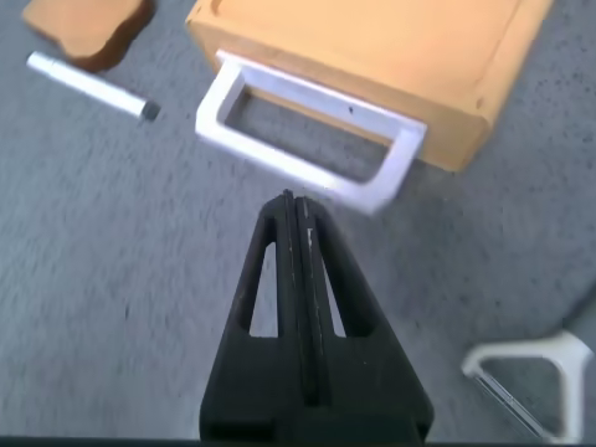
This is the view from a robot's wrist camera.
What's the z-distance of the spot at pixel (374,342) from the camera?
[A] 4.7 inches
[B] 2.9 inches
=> [B]
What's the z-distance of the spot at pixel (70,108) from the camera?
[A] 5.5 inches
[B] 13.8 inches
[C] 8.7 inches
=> [B]
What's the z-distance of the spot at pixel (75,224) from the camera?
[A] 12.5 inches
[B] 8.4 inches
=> [A]
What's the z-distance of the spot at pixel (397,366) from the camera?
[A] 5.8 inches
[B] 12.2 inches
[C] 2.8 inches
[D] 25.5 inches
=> [C]
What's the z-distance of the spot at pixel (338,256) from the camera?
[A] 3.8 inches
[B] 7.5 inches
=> [A]
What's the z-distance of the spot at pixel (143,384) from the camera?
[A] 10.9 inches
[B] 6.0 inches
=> [A]
